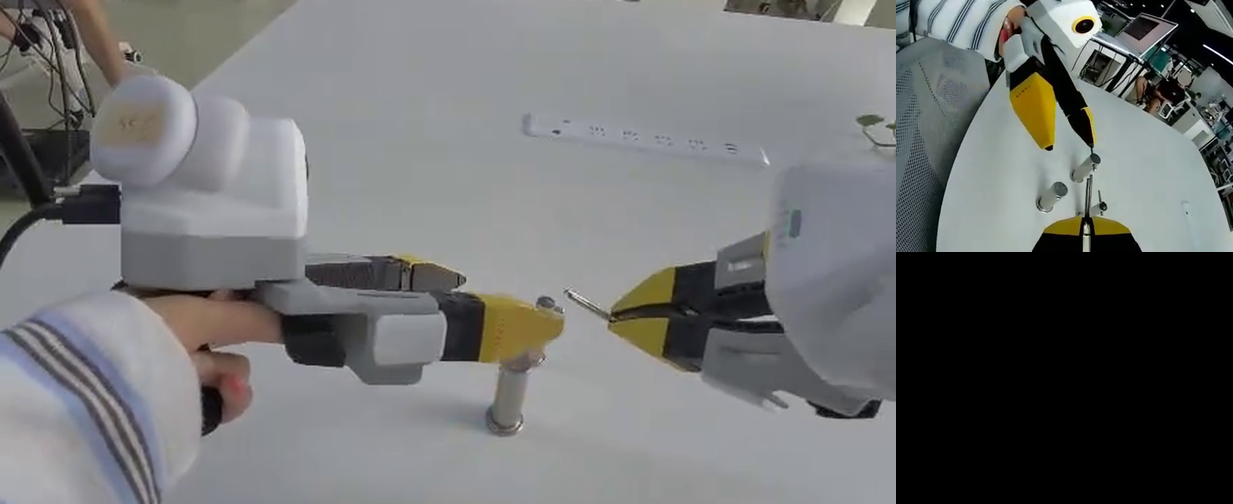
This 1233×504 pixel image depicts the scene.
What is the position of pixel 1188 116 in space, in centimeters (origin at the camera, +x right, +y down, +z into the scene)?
(265.6, -30.9, 273.5)

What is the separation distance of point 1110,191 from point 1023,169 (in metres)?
0.169

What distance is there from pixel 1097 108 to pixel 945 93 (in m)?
0.402

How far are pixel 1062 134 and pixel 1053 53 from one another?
0.191 metres

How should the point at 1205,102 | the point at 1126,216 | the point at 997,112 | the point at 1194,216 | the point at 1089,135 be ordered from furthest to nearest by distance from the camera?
1. the point at 1205,102
2. the point at 1194,216
3. the point at 997,112
4. the point at 1126,216
5. the point at 1089,135

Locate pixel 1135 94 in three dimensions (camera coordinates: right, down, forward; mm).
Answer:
(1008, -469, 2115)

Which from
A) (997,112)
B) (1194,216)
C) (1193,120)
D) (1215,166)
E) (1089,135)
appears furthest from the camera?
(1215,166)

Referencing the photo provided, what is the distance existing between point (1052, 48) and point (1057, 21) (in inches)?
1.47

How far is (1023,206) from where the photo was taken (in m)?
0.200

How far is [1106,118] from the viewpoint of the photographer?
46.4 centimetres

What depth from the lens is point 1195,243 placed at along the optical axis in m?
0.251

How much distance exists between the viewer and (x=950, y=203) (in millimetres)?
155

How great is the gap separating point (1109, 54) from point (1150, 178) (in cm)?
180.6

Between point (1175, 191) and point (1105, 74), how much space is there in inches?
80.53

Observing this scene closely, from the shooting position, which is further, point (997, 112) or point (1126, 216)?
point (997, 112)

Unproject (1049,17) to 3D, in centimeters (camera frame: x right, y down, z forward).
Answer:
(-1.7, -11.1, 13.4)

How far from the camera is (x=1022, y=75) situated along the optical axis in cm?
10.9

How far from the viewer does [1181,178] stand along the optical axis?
44.0 centimetres

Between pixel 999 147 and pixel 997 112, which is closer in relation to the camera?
pixel 999 147

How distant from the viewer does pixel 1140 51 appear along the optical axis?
564 millimetres

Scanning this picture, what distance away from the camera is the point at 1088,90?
0.538m

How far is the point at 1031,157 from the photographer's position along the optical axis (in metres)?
0.266

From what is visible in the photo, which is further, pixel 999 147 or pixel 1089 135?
pixel 999 147
